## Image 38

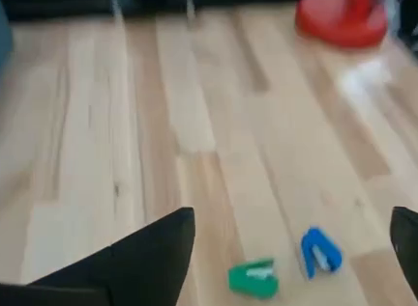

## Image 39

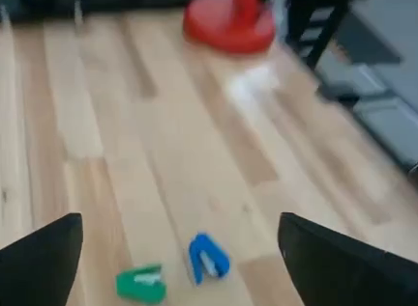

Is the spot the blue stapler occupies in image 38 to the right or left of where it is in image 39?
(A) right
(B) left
A
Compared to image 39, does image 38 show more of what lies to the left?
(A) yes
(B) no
A
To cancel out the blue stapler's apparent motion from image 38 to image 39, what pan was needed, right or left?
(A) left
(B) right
A
